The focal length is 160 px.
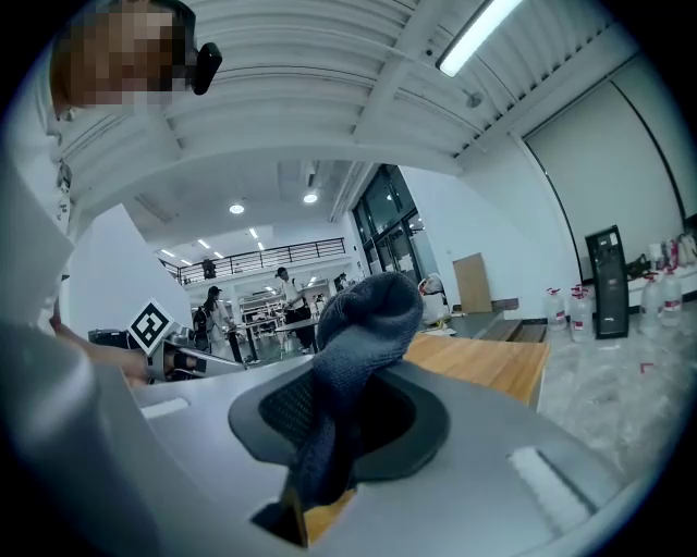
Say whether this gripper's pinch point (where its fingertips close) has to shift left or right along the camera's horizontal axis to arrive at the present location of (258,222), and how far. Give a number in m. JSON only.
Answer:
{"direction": "left", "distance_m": 3.862}

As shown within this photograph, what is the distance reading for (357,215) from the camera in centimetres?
720.1

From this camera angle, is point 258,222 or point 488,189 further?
point 258,222

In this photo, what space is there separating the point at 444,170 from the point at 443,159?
0.183m

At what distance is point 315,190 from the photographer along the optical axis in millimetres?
6607

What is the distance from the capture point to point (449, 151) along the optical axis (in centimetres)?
208.5

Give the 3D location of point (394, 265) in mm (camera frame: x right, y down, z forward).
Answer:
(1645, -298, 5317)

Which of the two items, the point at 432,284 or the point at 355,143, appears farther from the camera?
the point at 432,284

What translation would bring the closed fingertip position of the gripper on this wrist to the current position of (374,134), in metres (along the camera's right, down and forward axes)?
(0.358, -1.760, 1.514)

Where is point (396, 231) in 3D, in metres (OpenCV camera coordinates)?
(1.645, -1.395, 5.003)

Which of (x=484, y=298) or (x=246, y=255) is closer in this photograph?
(x=484, y=298)

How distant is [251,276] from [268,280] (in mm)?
794

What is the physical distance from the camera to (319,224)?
788.1cm

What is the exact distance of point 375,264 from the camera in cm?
661.6

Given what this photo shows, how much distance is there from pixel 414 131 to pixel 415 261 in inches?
132.51

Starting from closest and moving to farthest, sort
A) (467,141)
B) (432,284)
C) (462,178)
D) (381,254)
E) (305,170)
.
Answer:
1. (467,141)
2. (462,178)
3. (432,284)
4. (305,170)
5. (381,254)

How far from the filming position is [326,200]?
7475mm

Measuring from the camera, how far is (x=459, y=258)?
284.3cm

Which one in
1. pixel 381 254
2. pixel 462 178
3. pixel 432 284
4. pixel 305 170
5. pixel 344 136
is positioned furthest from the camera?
pixel 381 254

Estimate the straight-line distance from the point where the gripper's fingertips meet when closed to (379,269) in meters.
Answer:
6.392

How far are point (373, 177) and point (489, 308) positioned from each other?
5.432 metres

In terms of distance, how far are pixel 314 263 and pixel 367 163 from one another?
4.676m

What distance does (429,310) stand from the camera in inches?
122.01

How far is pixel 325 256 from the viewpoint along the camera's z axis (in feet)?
25.099

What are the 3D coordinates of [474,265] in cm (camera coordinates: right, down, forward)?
(234.1, -16.3, 253.5)

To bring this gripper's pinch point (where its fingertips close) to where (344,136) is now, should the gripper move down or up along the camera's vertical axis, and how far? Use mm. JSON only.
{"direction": "up", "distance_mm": 1617}

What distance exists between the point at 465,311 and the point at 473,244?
4.217 ft
